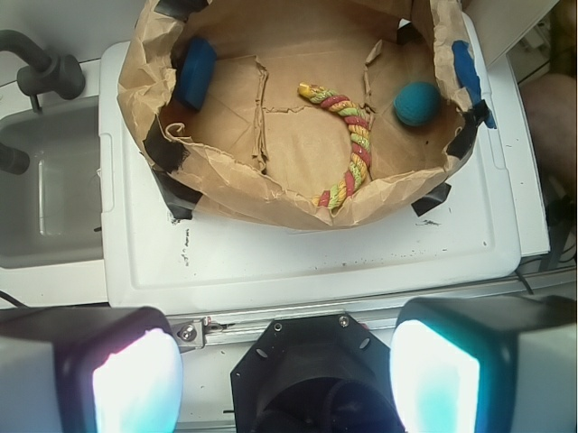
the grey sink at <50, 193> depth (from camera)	32.4 cm
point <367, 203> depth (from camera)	18.0 cm
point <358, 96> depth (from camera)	29.0 cm
